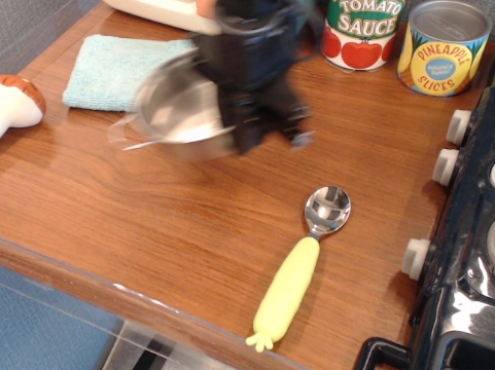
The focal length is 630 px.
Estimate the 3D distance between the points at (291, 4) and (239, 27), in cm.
3.9
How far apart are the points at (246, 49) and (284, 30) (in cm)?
2.8
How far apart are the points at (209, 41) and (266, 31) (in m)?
0.072
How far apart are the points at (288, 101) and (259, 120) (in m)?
0.029
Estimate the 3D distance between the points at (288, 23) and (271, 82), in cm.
3.8
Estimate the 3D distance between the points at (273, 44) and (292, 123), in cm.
4.8
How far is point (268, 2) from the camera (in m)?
0.340
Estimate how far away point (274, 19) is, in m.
0.350
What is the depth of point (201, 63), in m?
0.423
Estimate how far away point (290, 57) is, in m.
0.388
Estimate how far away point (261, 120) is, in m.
0.394
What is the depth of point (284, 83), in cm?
38.3
